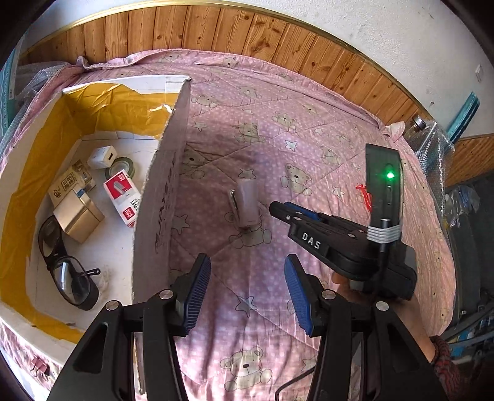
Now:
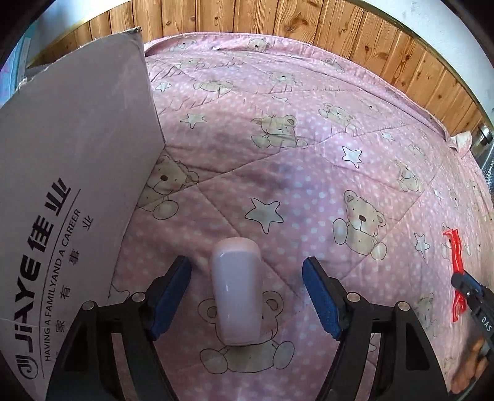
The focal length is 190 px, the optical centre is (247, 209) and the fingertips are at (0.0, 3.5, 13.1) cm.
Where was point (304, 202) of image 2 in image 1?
[265, 169]
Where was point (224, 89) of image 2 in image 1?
[213, 104]
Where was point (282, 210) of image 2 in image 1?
[255, 173]
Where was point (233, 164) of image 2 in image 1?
[228, 152]
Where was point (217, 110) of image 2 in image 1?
[211, 119]
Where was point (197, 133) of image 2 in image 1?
[204, 134]
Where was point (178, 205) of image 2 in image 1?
[204, 172]
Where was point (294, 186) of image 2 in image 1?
[259, 162]
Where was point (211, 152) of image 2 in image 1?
[215, 145]
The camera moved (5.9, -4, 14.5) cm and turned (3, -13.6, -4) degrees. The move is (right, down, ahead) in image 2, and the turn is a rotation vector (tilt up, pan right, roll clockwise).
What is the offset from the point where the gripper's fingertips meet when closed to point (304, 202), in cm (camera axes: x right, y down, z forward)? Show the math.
In image 1: (265, 169)
Lens distortion: small
Corrected for the turn = (265, 169) rotated by (-3, 13.6, 4) degrees = (315, 180)
Parallax in y = 180 - 202 = -22 px
Pixels from centre = 180 - 209 = -29 px
Depth = (focal length × move down - pixels from centre × move ahead) / parallax = (190 × (-4) - (-29) × 14.5) / (-22) = (-760 - (-420.5)) / (-22) = -339.5 / (-22) = 15.4 cm
Right of the camera ≈ 4.8 cm
Down from the camera ≈ -0.5 cm
From the fingertips = (right, down, depth) - fingertips = (4.8, -0.5, 15.4) - (0.0, 3.5, 13.1) = (4.8, -4.0, 2.3) cm
Would closing now pinch that exact spot? no
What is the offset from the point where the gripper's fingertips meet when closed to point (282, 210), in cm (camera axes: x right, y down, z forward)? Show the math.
In image 1: (255, 173)
Lens distortion: small
Corrected for the turn = (255, 173) rotated by (-3, 13.6, 4) degrees = (303, 184)
Parallax in y = 184 - 210 = -26 px
Pixels from centre = 184 - 209 = -25 px
Depth = (focal length × move down - pixels from centre × move ahead) / parallax = (190 × (-4) - (-25) × 14.5) / (-26) = (-760 - (-362.5)) / (-26) = -397.5 / (-26) = 15.3 cm
Right of the camera = (x - centre x) × depth / focal length = (282 - 247) × 15.3 / 190 = 2.8 cm
Down from the camera = (y - centre y) × depth / focal length = (210 - 209) × 15.3 / 190 = 0.1 cm
From the fingertips = (right, down, depth) - fingertips = (2.8, 0.1, 15.3) - (0.0, 3.5, 13.1) = (2.8, -3.4, 2.2) cm
Would closing now pinch that exact spot? no
